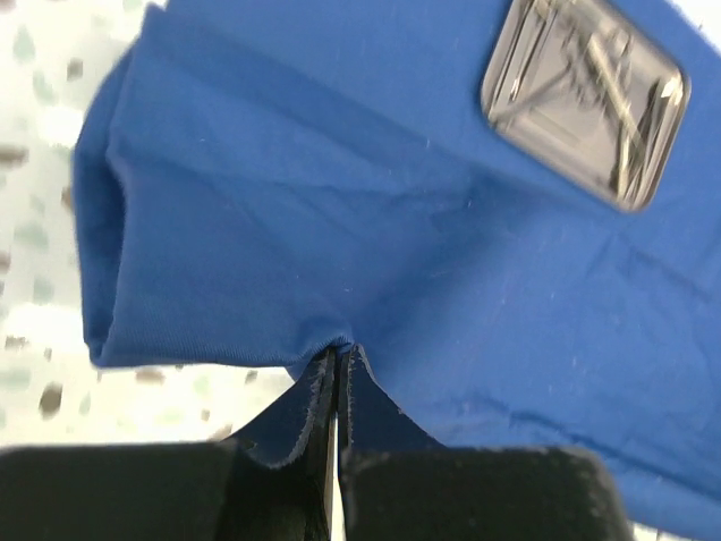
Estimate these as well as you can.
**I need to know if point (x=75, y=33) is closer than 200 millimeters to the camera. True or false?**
false

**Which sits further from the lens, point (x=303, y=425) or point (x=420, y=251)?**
point (x=420, y=251)

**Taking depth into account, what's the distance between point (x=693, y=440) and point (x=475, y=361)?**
301 millimeters

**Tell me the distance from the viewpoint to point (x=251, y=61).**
312 millimeters

